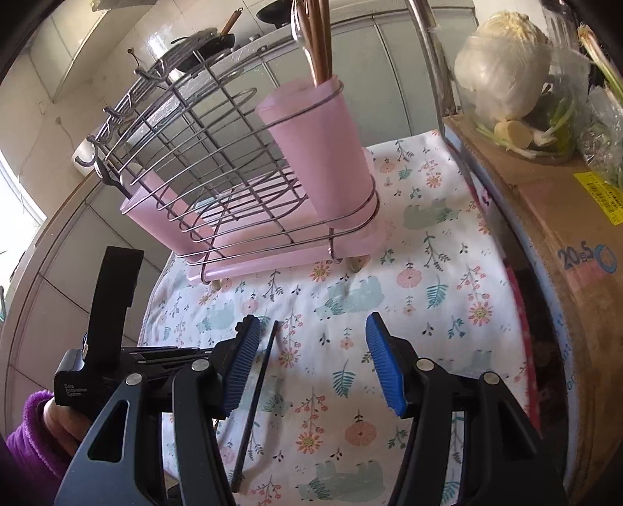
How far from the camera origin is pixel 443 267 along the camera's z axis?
7.66 inches

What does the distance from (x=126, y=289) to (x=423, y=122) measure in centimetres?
96.6

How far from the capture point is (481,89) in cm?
16.7

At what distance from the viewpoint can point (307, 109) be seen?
12.2 cm

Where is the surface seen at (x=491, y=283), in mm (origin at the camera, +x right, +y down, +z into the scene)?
(148, 22, 157)

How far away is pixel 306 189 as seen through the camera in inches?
7.40

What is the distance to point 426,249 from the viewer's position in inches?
8.37

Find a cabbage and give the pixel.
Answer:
(506,58)

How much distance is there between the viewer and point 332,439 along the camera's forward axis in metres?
0.148

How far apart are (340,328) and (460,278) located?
0.378ft

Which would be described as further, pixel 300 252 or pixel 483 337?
pixel 300 252

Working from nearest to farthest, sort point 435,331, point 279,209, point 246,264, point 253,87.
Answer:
point 435,331 → point 246,264 → point 279,209 → point 253,87

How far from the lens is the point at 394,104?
69.0 centimetres

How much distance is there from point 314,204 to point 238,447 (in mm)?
236

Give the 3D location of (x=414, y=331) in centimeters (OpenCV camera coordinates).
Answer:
(8.2, 6.0, 17.5)

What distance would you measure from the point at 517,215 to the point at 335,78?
20.7 centimetres

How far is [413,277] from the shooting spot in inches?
8.00

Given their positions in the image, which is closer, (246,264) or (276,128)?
(276,128)
